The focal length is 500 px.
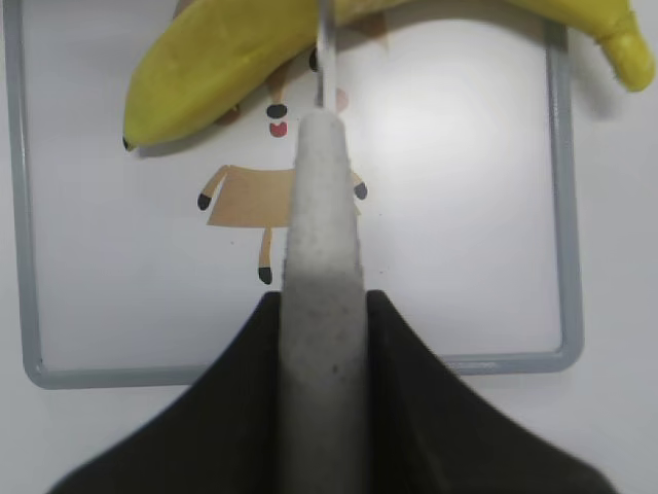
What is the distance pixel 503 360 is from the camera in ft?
0.634

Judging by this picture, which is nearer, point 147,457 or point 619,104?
point 147,457

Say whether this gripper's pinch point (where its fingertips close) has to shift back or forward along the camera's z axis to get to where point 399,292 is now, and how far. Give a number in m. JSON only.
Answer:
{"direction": "forward", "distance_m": 0.076}

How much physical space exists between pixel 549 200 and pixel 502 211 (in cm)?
1.8

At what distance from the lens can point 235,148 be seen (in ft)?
0.670

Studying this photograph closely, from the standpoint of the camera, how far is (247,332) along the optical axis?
0.097 meters

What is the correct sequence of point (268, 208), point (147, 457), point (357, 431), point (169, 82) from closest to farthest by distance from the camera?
point (147, 457), point (357, 431), point (169, 82), point (268, 208)

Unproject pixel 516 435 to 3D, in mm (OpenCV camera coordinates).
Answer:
(24, 27, 66)

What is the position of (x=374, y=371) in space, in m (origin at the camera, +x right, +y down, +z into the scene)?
(0.008, 0.027, 0.095)

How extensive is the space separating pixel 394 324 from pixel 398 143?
4.32 inches

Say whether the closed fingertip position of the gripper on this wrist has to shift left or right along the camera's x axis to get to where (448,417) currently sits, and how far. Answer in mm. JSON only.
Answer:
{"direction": "right", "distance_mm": 18}

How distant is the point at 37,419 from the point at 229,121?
15.7 cm

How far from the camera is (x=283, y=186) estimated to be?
0.202 m

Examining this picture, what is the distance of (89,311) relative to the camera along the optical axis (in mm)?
215

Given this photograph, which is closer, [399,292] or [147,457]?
[147,457]

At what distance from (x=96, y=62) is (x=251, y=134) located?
74 mm

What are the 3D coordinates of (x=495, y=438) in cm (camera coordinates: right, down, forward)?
(2.1, 2.7, 6.5)

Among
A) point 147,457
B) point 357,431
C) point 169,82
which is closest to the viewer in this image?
point 147,457

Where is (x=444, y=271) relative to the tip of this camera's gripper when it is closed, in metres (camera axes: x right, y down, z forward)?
(0.045, -0.009, 0.074)

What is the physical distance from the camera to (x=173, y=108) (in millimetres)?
181

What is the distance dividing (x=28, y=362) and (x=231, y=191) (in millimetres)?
118

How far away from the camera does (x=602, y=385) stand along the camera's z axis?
0.194 meters

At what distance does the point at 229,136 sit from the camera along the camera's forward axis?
20.4 cm

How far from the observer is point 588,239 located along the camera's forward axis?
0.192m

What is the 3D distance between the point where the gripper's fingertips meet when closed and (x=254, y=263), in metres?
0.089

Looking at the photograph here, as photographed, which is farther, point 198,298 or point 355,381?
point 198,298

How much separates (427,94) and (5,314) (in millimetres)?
204
